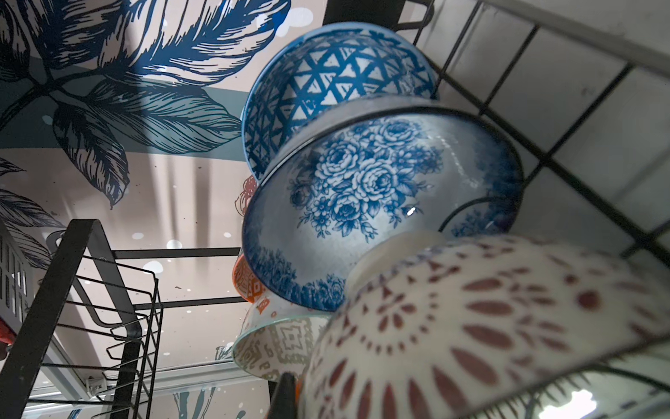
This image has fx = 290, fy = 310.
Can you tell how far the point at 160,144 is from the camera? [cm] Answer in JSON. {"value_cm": 32.6}
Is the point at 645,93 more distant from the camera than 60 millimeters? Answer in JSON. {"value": true}
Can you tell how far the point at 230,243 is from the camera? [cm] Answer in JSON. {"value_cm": 45.1}
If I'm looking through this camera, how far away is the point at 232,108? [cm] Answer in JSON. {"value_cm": 32.6}
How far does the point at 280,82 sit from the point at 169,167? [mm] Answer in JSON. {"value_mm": 251}
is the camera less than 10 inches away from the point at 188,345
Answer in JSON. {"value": false}
